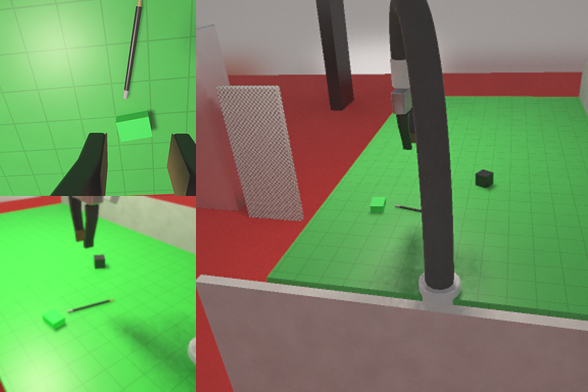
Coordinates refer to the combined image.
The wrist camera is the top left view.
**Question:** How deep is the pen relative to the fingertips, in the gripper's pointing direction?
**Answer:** Close to 0.191 metres.

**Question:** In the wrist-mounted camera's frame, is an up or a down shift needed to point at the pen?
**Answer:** That's a move up.

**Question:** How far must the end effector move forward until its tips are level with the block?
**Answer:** The block: 0.176 metres.

